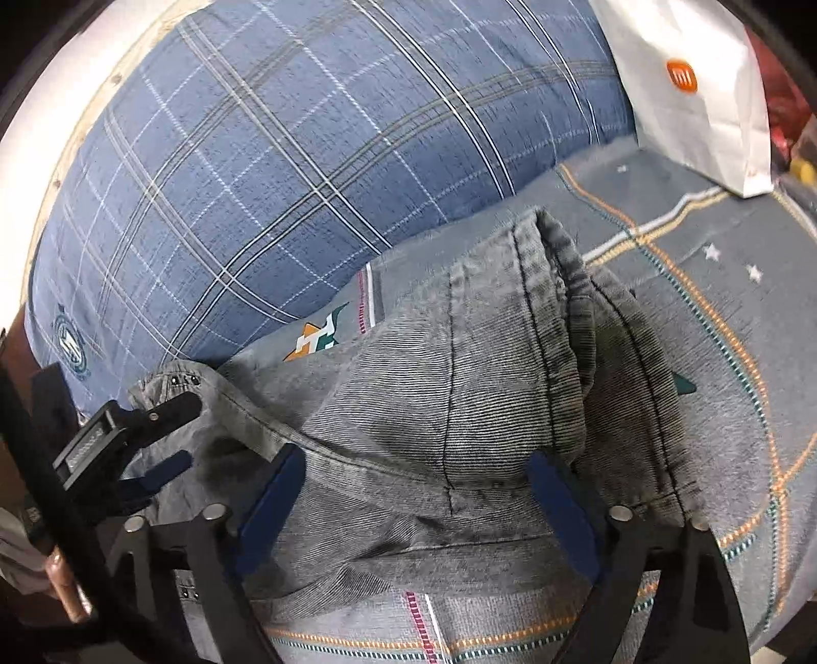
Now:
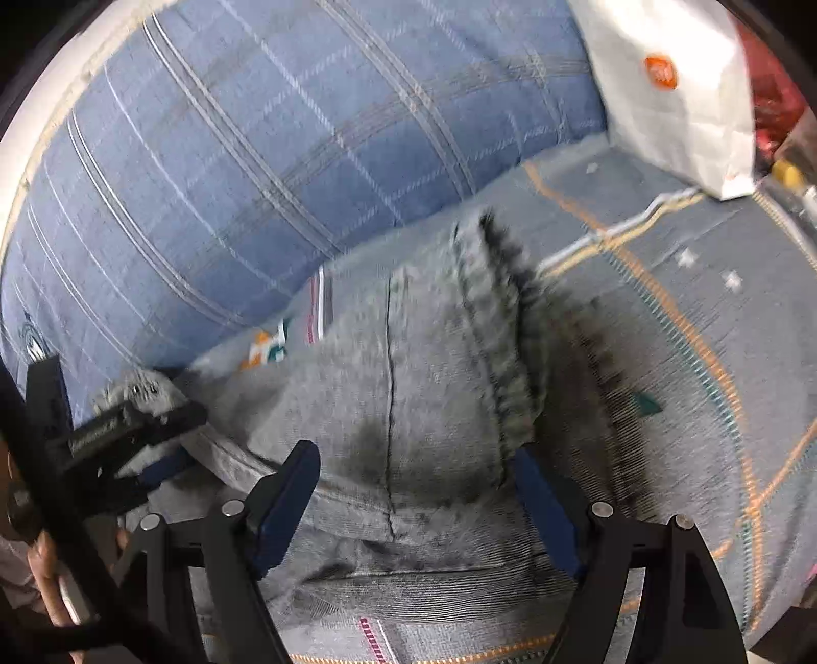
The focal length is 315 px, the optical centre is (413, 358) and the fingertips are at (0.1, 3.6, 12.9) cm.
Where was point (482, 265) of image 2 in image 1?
[541, 256]
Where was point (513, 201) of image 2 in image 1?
[553, 199]
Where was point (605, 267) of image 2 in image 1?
[641, 259]
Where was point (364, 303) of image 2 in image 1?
[425, 296]
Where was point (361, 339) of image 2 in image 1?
[424, 329]
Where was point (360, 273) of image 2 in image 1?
[409, 267]
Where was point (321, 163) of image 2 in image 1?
[368, 161]
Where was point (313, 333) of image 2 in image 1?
[365, 323]
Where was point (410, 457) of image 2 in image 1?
[467, 438]
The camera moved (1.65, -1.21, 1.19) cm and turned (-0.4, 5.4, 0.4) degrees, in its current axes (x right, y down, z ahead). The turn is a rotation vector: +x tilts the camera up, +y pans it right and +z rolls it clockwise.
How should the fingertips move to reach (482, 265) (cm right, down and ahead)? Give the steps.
In image 1: (541, 256)
Lens distortion: too large to triangulate
Depth by eye ≈ 11.8 cm
Right of the camera ≈ 2.7 cm
Down from the camera ≈ -3.6 cm
Offset = (right, down, depth) - fingertips = (2.7, -3.6, 11.8) - (0.1, 3.6, 12.9) = (2.6, -7.2, -1.1) cm
Is that point where the fingertips would close? no
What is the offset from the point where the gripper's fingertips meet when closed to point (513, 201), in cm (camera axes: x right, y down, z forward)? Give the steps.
In image 1: (553, 199)
Lens distortion: too large to triangulate
Depth by eye ≈ 24.1 cm
Right of the camera ≈ 8.8 cm
Down from the camera ≈ -13.7 cm
Offset = (right, down, depth) - fingertips = (8.8, -13.7, 24.1) - (0.1, 3.6, 12.9) = (8.7, -17.3, 11.2) cm
Is that point where the fingertips would close? no
